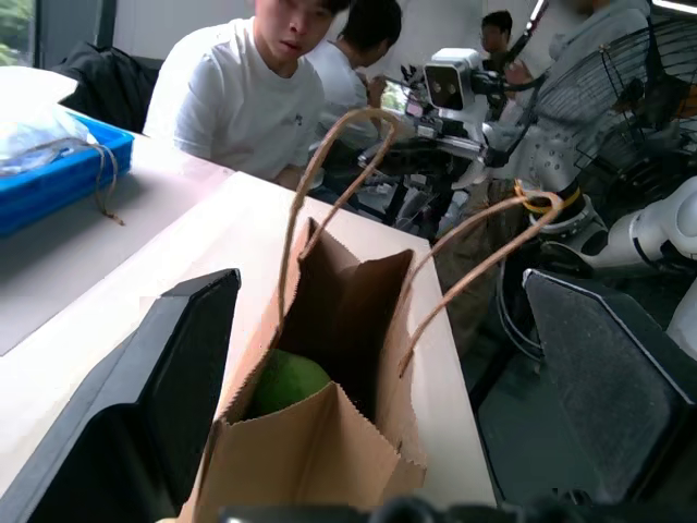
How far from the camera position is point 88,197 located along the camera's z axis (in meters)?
0.530

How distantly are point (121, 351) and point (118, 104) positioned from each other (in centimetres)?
110.9

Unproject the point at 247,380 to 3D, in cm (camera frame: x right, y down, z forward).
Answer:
(-4.3, 4.9, 18.3)

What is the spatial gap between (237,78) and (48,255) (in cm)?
67.0

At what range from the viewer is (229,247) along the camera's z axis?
1.749 ft

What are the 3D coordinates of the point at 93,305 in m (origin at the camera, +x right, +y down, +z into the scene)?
(-0.224, 0.036, 0.375)

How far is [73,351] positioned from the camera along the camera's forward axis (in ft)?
1.074

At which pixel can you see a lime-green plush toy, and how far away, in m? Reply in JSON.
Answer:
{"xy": [285, 381], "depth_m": 0.251}

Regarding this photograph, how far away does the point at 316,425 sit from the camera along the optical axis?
19.5 centimetres

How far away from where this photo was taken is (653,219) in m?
0.404

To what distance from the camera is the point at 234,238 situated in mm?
559

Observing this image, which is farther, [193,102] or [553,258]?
[193,102]

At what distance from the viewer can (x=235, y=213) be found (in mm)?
630

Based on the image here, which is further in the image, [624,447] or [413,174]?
[413,174]

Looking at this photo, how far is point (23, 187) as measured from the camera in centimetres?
41.4

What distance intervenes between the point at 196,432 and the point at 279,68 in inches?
39.94

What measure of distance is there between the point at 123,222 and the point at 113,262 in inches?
3.39
